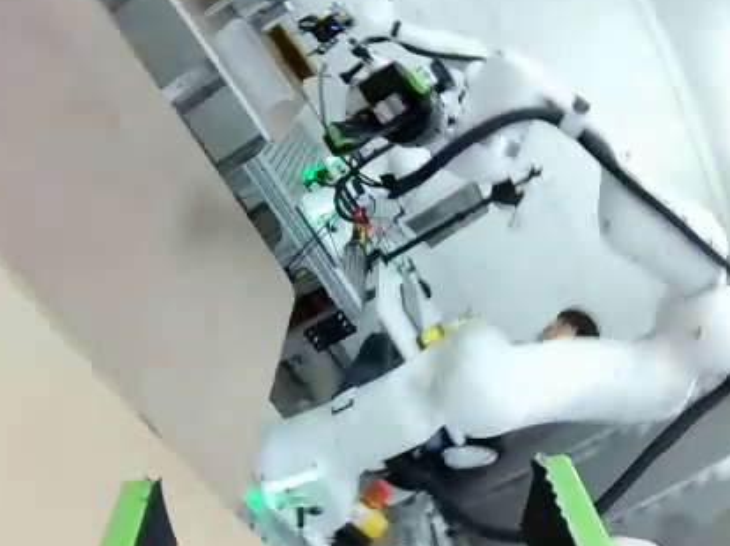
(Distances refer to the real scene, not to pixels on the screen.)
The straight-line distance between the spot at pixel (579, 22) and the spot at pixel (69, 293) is 129.7 inches.
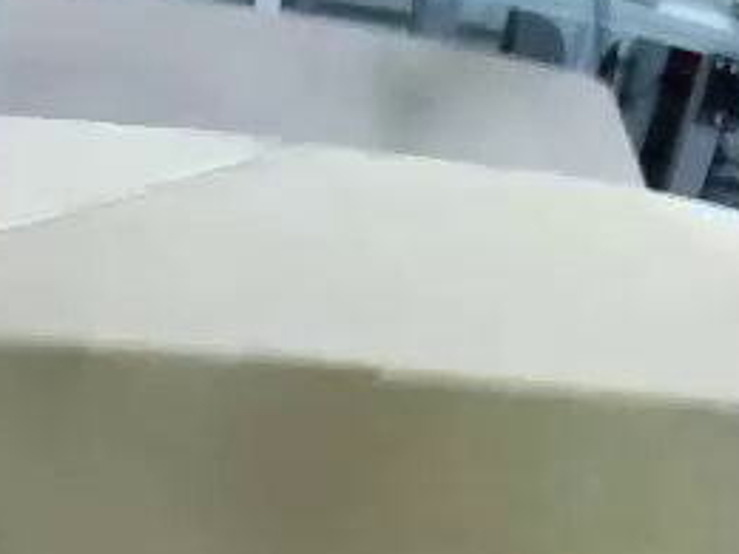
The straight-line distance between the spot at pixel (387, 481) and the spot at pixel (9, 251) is 2.0 inches.
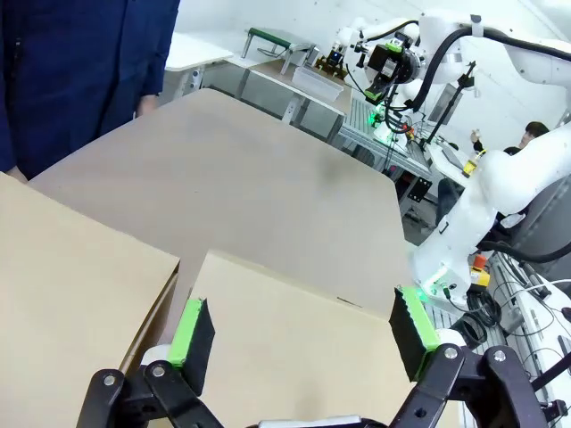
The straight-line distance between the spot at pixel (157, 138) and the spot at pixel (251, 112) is 13.5 inches.
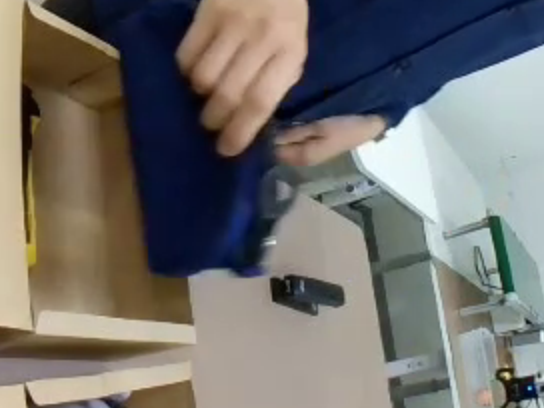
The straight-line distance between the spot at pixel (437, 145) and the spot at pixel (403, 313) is 45.8 inches.
